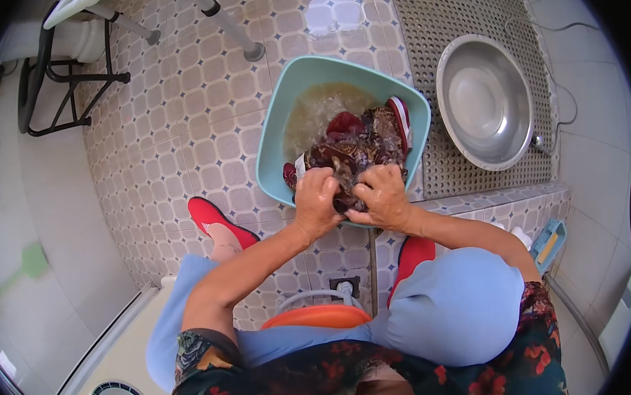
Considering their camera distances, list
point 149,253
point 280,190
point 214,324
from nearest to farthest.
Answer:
point 214,324, point 280,190, point 149,253

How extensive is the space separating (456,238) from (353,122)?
0.322 metres

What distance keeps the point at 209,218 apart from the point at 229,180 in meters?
0.126

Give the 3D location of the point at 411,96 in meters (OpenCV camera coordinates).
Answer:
(0.198, -0.206, 0.399)

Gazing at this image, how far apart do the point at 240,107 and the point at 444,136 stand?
0.529 meters

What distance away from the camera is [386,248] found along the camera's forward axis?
501 mm

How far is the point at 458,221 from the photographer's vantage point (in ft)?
1.104

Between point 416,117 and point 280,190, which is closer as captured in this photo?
point 416,117

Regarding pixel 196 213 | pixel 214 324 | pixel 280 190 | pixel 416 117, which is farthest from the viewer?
pixel 196 213

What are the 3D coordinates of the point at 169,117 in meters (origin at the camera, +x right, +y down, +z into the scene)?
(-0.430, -0.244, 0.538)

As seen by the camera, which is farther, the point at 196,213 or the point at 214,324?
the point at 196,213

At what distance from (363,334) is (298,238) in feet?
0.777

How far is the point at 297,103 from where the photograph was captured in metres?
0.481

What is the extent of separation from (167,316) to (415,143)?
57.5 centimetres

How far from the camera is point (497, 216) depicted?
44.8 centimetres

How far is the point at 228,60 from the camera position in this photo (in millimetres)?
484

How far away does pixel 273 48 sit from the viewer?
1.545 ft

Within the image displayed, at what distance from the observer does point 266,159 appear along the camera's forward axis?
1.554 ft

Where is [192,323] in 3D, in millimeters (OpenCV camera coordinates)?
(-165, 170, 237)

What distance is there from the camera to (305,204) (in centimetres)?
41.0

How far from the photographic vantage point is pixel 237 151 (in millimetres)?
569

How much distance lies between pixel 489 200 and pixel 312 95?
530mm

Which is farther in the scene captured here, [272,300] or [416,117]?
[272,300]
